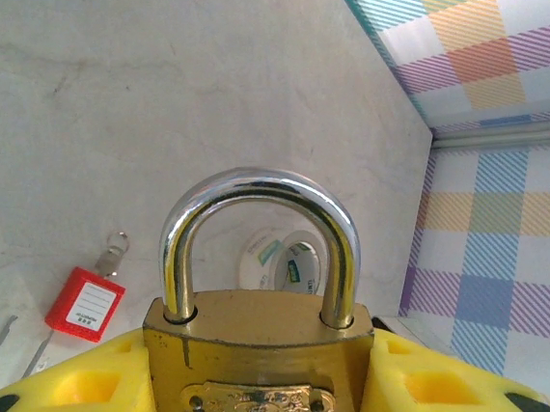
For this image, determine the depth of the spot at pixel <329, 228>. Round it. 0.08 meters
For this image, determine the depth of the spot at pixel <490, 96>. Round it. 0.72 meters
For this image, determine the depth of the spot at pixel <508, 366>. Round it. 0.65 meters
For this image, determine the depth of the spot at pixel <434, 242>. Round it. 0.81 meters
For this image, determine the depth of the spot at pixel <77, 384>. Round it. 0.07 meters
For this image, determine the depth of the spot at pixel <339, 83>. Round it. 0.55 meters
